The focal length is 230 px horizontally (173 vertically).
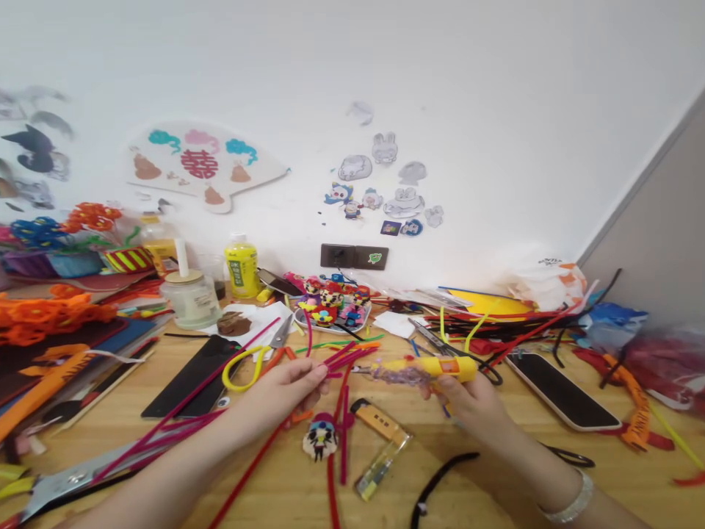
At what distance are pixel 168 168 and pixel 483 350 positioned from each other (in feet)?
2.573

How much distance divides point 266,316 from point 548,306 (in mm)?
642

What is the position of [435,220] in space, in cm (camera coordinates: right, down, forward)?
(20.0, -14.0, 55.4)

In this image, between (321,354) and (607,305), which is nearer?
(321,354)

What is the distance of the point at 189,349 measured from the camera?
41.3 centimetres

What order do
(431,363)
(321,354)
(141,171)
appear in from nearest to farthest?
(431,363)
(321,354)
(141,171)

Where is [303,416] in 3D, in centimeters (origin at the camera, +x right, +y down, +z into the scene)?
(-6.2, 25.4, 30.0)

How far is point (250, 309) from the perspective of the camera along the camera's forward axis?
19.86 inches

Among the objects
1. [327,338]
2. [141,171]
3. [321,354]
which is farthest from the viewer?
[141,171]

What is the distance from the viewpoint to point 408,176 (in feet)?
1.629

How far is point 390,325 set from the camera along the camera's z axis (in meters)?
0.483

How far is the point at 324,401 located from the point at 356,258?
1.272 feet

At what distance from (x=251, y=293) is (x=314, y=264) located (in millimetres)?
175

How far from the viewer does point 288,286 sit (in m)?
0.555

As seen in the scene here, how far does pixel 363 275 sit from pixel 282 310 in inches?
9.39

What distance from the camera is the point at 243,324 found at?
430 mm

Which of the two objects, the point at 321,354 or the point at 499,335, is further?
the point at 499,335

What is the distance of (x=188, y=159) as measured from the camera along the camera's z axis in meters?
0.482

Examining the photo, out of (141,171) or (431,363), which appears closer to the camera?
(431,363)

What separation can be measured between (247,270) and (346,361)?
1.083ft

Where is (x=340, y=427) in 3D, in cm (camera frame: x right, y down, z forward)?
(-1.3, 25.9, 28.3)

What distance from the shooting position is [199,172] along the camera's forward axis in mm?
495

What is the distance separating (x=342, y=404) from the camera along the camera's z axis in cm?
31.1
